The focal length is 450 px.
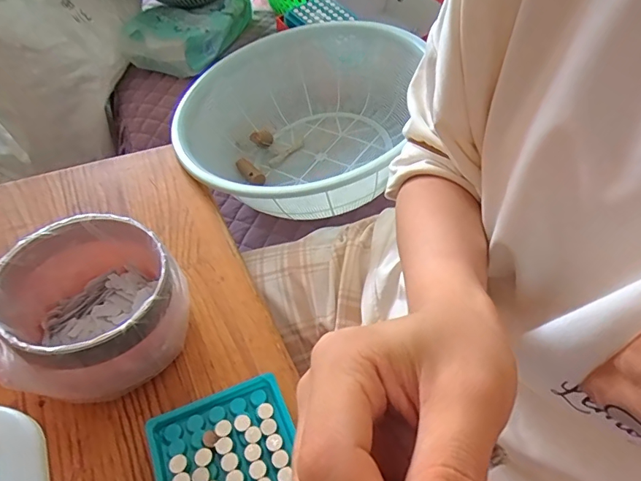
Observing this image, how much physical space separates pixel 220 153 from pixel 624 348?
53.5 centimetres

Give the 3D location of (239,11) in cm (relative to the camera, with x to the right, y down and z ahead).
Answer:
(-15.2, -43.1, 83.8)

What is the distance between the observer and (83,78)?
705 millimetres

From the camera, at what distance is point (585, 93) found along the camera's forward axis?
0.633 feet

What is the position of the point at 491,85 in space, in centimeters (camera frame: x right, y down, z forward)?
(9.4, -8.5, 24.1)

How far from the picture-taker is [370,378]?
5.09 inches

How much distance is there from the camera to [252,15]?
2.912 ft

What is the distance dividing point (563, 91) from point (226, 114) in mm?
495

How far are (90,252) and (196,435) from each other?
0.555 feet

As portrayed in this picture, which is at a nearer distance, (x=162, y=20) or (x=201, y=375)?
(x=201, y=375)

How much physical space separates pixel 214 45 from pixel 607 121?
72.1cm

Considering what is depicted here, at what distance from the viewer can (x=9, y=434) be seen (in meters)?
0.21

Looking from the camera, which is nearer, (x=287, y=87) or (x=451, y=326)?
(x=451, y=326)

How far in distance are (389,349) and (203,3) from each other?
2.719 feet

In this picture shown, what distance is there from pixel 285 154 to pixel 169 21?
353 mm

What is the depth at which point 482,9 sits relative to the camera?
220mm

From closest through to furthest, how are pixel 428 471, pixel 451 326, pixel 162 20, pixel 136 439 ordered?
pixel 428 471
pixel 451 326
pixel 136 439
pixel 162 20

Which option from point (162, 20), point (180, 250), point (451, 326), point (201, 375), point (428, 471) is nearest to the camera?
point (428, 471)

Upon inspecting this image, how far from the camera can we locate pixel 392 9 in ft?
3.03

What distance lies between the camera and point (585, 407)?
238mm

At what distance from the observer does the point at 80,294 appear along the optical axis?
1.247ft

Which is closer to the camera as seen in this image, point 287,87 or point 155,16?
point 287,87

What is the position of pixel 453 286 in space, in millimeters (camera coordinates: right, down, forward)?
(58, 20, 196)
